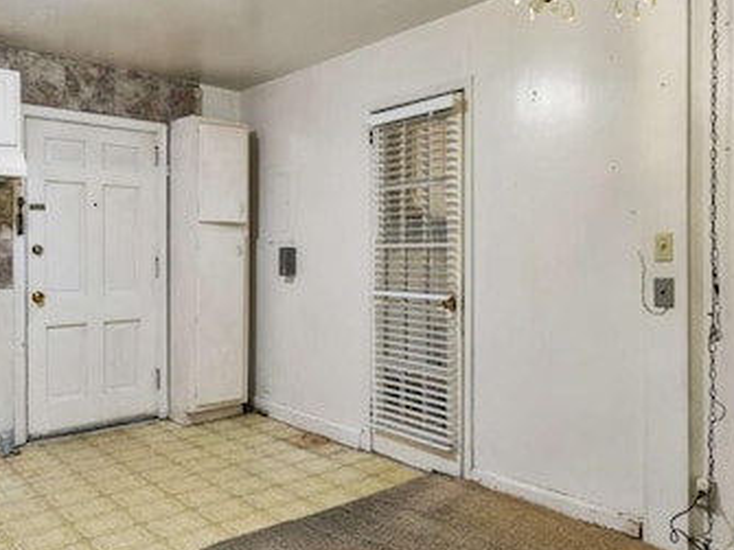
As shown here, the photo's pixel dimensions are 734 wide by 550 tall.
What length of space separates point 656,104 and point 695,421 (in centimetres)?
131

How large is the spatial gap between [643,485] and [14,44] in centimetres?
439

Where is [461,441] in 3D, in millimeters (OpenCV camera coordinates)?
(523, 903, 3482)

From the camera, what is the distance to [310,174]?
4.50 metres

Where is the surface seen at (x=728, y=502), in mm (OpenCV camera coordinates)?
(1413, 887, 2425)

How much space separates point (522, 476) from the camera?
319 cm

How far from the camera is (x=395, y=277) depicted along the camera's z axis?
12.7ft

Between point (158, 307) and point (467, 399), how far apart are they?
2.58m

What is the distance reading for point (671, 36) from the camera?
251cm

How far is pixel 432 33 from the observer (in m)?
3.56

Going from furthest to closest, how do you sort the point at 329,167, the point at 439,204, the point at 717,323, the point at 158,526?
the point at 329,167, the point at 439,204, the point at 158,526, the point at 717,323

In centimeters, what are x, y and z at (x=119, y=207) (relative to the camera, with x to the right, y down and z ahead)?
(-176, -49, 471)

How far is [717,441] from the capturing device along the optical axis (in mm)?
2451

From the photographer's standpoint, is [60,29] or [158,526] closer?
[158,526]

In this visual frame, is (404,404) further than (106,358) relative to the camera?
No

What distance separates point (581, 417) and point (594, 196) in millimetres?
1022

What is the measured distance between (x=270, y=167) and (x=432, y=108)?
1.76 metres

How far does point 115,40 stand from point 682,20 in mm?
3241

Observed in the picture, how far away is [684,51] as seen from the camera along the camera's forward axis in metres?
2.47

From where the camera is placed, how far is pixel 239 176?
4825 millimetres

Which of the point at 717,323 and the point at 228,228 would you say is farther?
the point at 228,228

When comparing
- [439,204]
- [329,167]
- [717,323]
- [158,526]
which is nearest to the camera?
[717,323]

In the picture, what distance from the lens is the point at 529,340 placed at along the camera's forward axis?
3.13 m
